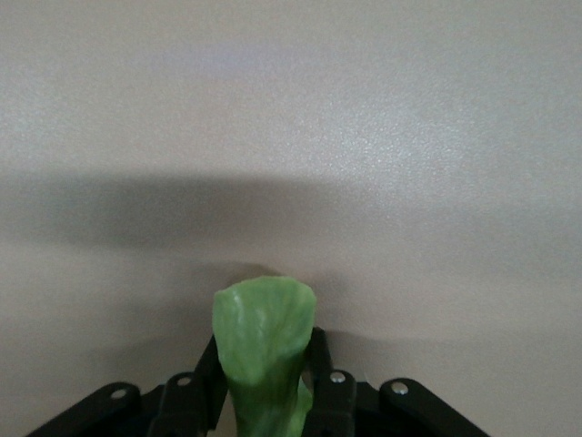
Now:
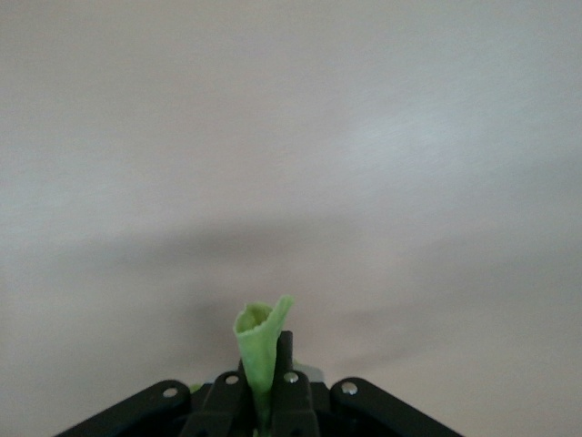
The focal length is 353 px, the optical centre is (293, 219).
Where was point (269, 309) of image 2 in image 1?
moved
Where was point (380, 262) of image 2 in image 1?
[110, 258]
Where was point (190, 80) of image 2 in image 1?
out of view
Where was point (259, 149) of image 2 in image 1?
out of view
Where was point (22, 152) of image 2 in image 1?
out of view
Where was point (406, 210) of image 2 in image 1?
[175, 173]
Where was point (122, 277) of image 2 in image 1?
out of view
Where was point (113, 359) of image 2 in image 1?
out of view
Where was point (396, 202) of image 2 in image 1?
[157, 152]
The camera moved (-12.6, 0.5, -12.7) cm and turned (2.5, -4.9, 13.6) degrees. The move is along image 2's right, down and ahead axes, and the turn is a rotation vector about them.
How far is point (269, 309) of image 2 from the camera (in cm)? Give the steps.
Match in image 1: it moved, so can't triangulate
Depth by eye ≈ 15.2 cm
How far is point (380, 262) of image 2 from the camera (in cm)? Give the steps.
Match in image 1: (110, 258)
Lens distortion: small
Corrected for the turn = (110, 258) rotated by (-2.5, 4.9, -13.6) degrees = (161, 309)
Shift in x = 161 − 380 = -219 px
Pixels from centre = 161 − 293 = -132 px
Depth = (focal length × move right − pixels from centre × move ahead) / shift = (353 × (-12.6) − (-132) × (-12.7)) / (-219) = (-4447.8 − 1676.4) / (-219) = -6124.2 / (-219) = 28.0 cm
